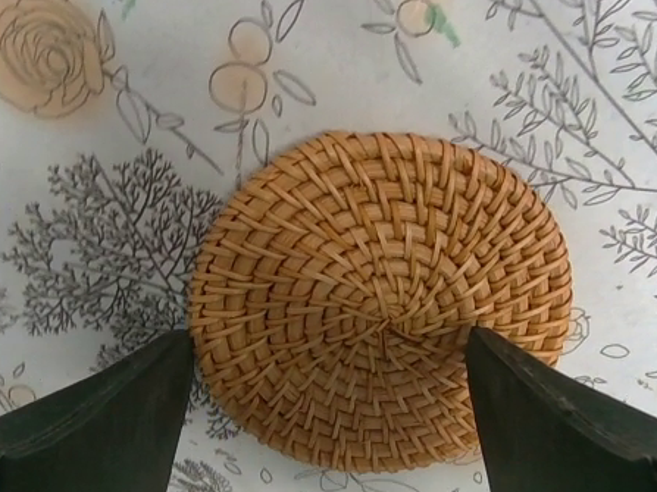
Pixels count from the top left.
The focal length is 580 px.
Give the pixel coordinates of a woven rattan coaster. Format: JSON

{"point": [379, 298]}

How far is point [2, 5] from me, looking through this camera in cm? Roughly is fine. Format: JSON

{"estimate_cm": 12}

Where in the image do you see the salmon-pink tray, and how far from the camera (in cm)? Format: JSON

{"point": null, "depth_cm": null}

